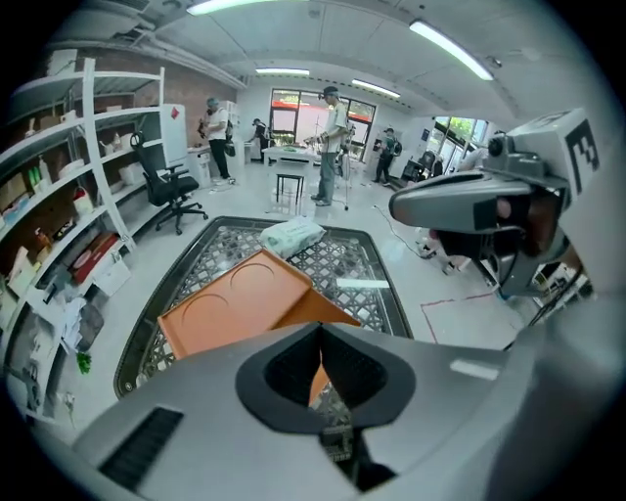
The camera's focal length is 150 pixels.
I want to know how far the surface at (202, 231) is from the camera. In feet, please. Format: JSON
Answer:
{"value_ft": 1.5}
I want to know how far the surface at (210, 145) is from the camera. In feet, please. Format: JSON
Answer:
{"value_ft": 6.8}
Which is the more faraway one, the orange box at pixel (235, 311) or the surface at (376, 138)? Format: JSON
Answer:
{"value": "surface at (376, 138)"}
What is the depth value of the surface at (275, 204)? In feet, please. Format: JSON
Answer:
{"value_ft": 6.9}
If I'm looking through this camera, how far away is the surface at (430, 307)? In feet, please. Format: JSON
Answer:
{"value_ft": 3.5}
